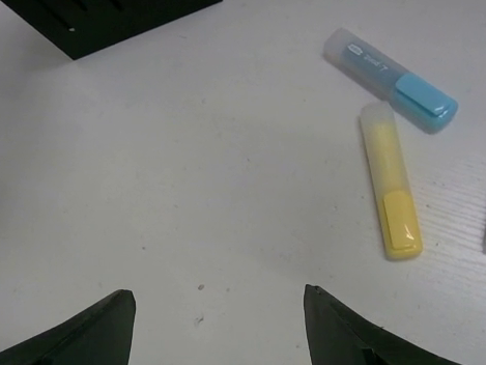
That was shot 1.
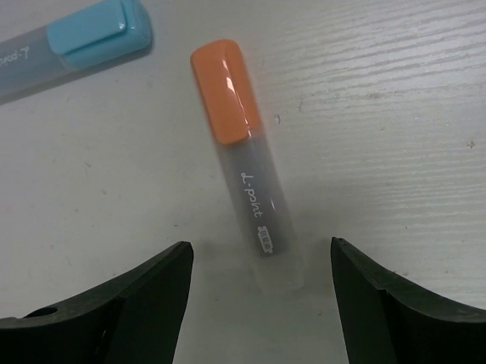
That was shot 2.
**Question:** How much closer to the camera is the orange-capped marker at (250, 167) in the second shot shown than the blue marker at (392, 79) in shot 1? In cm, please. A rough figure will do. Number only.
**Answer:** 15

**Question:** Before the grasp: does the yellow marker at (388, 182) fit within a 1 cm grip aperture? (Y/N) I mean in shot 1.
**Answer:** N

